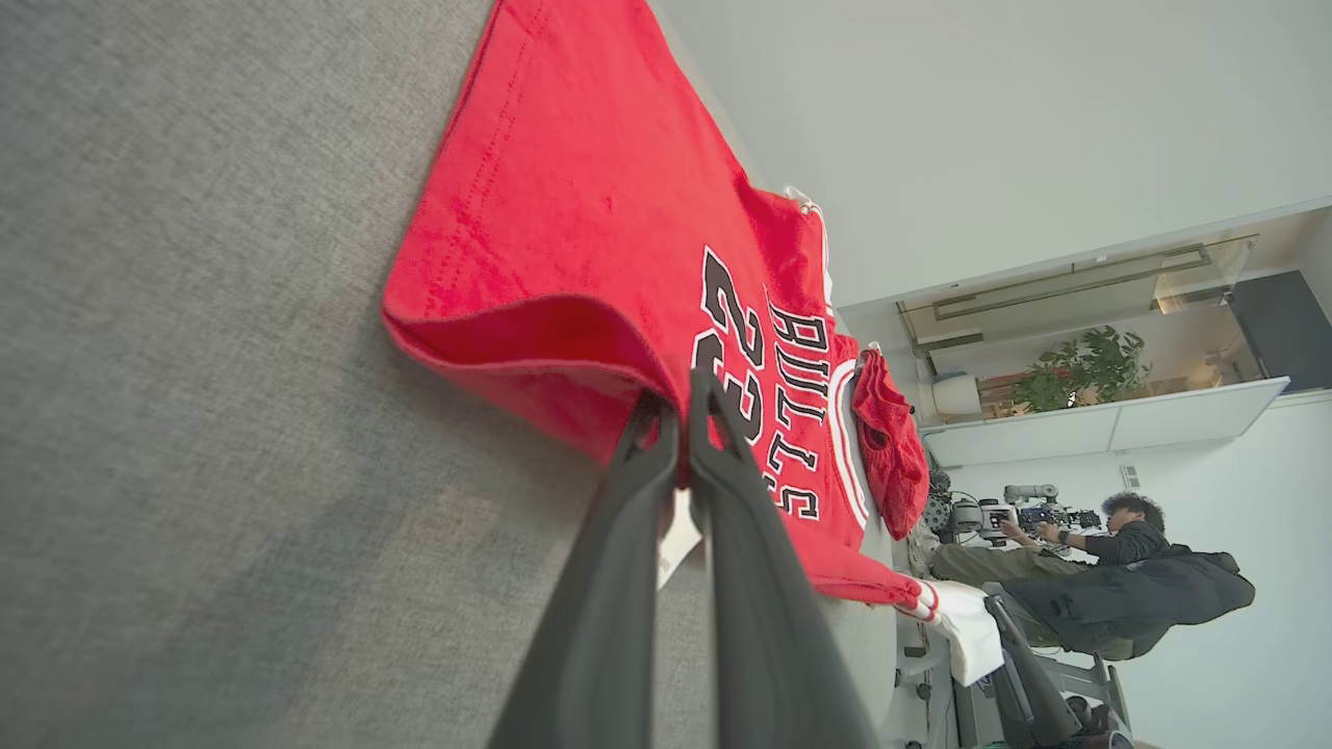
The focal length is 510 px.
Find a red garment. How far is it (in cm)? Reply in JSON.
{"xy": [886, 424], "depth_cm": 49.3}
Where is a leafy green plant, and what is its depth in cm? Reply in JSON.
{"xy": [1089, 372], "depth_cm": 376.7}
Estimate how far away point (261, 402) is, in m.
0.105
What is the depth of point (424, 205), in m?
0.138
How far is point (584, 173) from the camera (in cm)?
19.4
